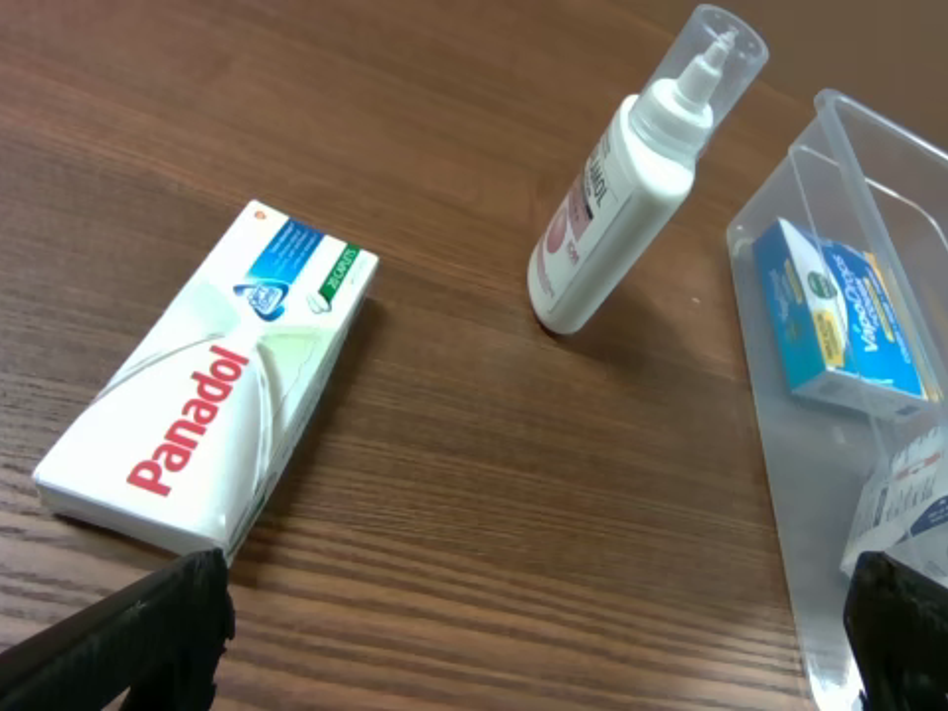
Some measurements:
Operator: Reading the photo left to right like a line of English text, do you come to the container at (x=893, y=178) after or before the photo's centre?
1. after
2. before
Robot: 1
Operator: Looking at this photo's reflection in a mirror, which side of the picture is the small white bottle at (x=631, y=188) on, right or left?
1. left
2. right
Robot: 1
Operator: Imagine wiping the image blank with a sideways stroke beginning at the right border. Does the container at (x=893, y=178) vanish ahead of the centre point?
1. yes
2. no
Robot: 1
Operator: Which half of the photo would a careless crop have to discard to lose the small white bottle at (x=631, y=188), right or left?
1. left
2. right
Robot: 2
